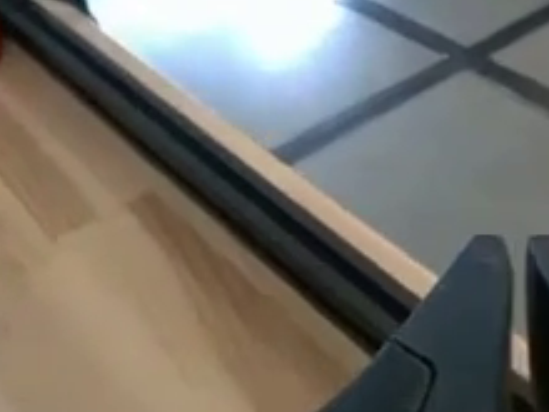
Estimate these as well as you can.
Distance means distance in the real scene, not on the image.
the spot at pixel (148, 393) distance from the spot at pixel (403, 21) - 1948 mm
depth at the spot at pixel (158, 380) - 294 mm
camera depth of the spot at pixel (293, 345) - 295 mm
deeper object, the spot at pixel (148, 393) vs the spot at pixel (403, 21) - the spot at pixel (403, 21)
3D distance between the spot at pixel (293, 345) and the spot at pixel (13, 315) - 107 mm
sensor-to-spot at pixel (13, 315) distance - 329 mm
nearer the camera, the spot at pixel (175, 353) or the spot at pixel (410, 156) - the spot at pixel (175, 353)
